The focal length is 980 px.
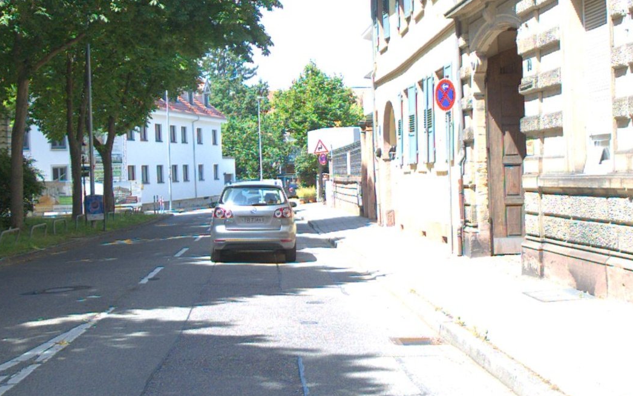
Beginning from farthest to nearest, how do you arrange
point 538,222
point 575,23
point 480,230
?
point 480,230, point 538,222, point 575,23

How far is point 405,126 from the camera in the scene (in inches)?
1044

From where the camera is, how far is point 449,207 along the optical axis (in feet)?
66.3

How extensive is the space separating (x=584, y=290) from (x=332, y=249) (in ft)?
43.9

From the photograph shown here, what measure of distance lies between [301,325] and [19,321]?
11.2 ft

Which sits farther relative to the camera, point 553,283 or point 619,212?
point 553,283

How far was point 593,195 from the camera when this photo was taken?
11791mm

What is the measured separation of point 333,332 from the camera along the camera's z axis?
10699mm

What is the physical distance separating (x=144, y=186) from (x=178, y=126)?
8.75m

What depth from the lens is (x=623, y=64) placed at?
421 inches

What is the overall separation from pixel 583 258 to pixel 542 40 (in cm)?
312

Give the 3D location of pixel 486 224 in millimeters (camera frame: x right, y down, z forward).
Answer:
(3045, 449, 17538)

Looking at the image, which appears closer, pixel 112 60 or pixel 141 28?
pixel 141 28

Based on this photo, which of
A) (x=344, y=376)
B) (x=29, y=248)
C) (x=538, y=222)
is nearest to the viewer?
(x=344, y=376)

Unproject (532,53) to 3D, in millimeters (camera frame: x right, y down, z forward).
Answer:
(3026, -1925, 13692)

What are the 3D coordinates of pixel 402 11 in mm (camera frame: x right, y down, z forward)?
(2313, -4808, 26414)

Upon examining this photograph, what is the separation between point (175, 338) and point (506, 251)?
353 inches

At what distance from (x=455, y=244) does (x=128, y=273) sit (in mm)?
6380

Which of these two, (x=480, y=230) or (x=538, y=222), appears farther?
(x=480, y=230)

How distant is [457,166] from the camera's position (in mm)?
19191

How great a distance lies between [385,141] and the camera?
3050cm

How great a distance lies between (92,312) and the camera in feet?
40.3

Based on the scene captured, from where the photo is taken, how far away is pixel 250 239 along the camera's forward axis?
18.8 metres
